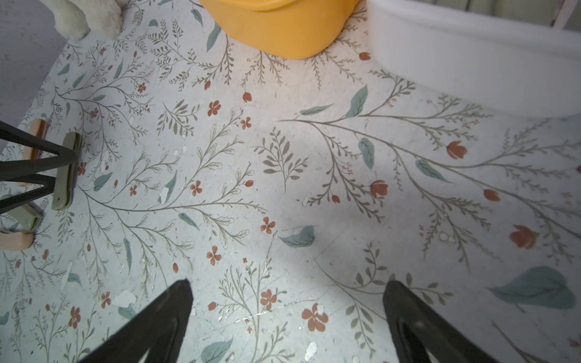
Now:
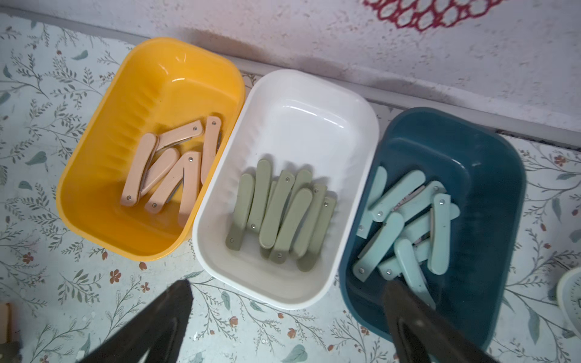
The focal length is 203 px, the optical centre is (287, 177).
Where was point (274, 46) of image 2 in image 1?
out of view
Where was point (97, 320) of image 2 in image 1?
[187, 156]
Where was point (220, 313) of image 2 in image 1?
[354, 171]
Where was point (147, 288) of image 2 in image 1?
[248, 124]
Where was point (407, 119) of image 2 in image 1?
out of view
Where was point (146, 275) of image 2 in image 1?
[248, 109]
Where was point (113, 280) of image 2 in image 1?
[210, 113]
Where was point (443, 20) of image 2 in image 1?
out of view
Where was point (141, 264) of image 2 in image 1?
[245, 95]
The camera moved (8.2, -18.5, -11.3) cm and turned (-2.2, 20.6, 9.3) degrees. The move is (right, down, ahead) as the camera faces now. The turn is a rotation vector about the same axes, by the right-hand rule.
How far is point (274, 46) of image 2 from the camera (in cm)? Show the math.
In image 1: out of view, so can't triangulate
Depth ≈ 32.4 cm
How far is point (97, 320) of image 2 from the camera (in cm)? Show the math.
In image 1: (187, 156)
Lens distortion: small, but non-square pixels can throw off triangulation
Depth ≈ 27.4 cm
